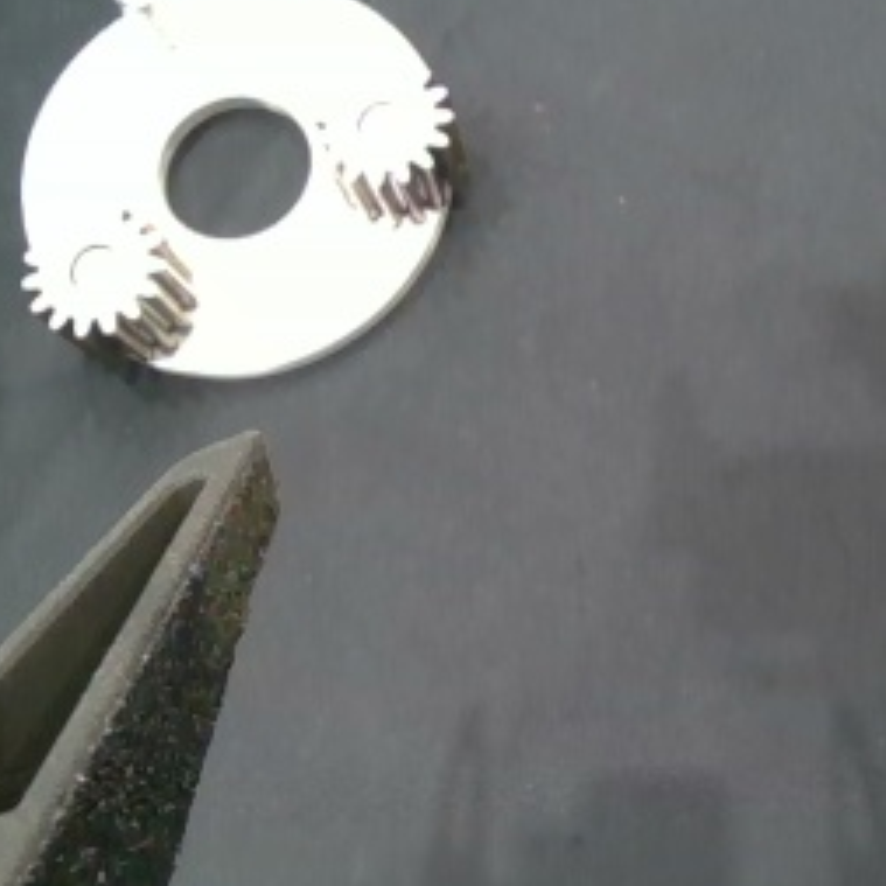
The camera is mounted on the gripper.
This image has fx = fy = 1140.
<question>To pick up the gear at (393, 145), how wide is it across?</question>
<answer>3.7 centimetres.</answer>
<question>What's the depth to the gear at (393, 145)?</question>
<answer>34.3 centimetres.</answer>
